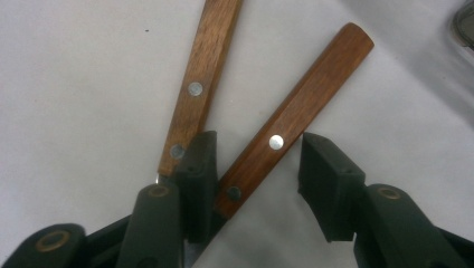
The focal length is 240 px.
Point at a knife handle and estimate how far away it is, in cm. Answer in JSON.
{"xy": [345, 51], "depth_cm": 10.3}
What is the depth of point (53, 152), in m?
0.112
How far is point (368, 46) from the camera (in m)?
0.102
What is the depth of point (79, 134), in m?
0.112
